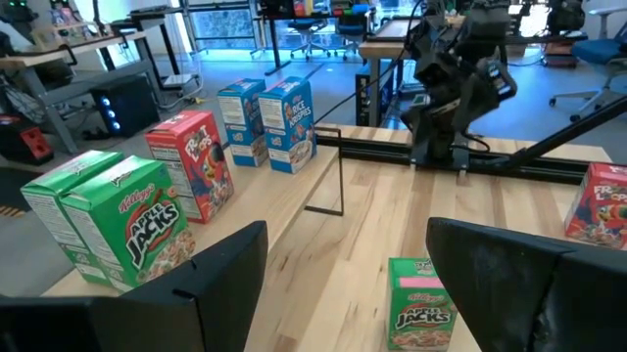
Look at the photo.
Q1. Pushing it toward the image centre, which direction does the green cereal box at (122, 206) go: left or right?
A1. right

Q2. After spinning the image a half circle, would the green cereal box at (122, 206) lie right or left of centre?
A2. right

